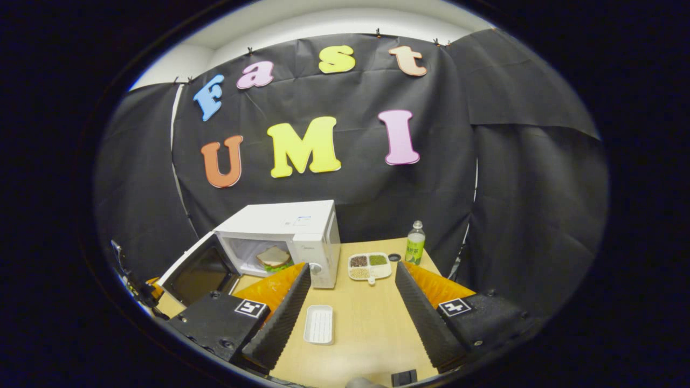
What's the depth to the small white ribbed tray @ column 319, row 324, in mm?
The small white ribbed tray @ column 319, row 324 sits about 347 millimetres away.
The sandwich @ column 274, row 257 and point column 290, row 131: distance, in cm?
66.7 centimetres
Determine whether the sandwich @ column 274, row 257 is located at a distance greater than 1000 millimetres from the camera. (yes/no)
No
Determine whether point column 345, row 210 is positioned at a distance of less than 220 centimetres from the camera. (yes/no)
Yes
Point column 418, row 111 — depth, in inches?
That's 27.4 inches.
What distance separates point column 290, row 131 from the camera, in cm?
Roughly 77.4 centimetres from the viewpoint.
